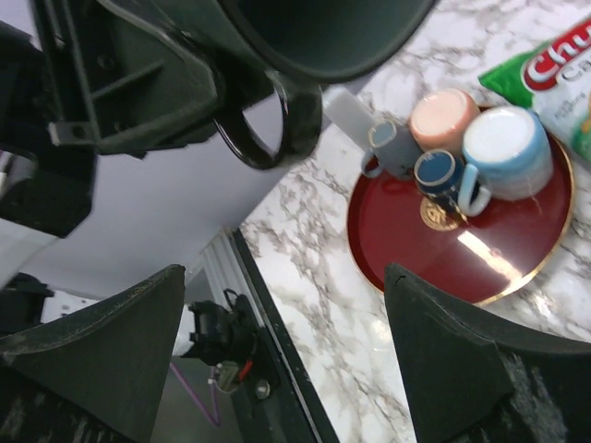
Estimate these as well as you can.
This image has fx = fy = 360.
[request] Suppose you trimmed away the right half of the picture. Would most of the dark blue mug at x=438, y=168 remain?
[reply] No
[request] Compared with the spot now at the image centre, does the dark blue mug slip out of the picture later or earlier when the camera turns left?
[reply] Earlier
